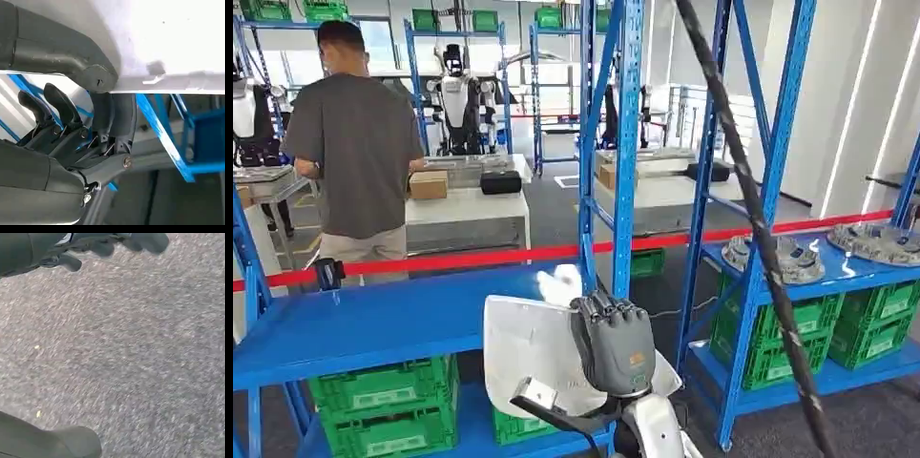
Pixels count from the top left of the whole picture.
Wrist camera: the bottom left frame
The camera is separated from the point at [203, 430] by 37 cm.
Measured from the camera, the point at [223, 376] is 38 cm away.
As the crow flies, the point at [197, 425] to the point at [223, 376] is 10 cm.
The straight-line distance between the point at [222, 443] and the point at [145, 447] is 13 cm.
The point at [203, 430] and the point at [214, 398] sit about 6 cm from each other.
